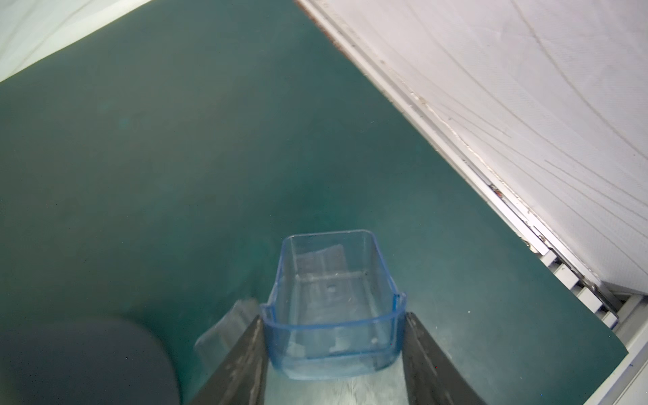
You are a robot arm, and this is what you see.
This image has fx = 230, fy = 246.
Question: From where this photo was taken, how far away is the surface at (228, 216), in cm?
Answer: About 27.5 centimeters.

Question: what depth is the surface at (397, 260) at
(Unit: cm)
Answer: About 25.3 centimeters.

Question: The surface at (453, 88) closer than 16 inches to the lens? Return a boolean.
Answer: True

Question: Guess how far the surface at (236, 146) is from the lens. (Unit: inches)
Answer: About 11.8 inches.

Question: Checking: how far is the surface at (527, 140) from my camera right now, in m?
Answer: About 0.257 meters.

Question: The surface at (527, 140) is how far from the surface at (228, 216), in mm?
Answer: About 355 millimeters.

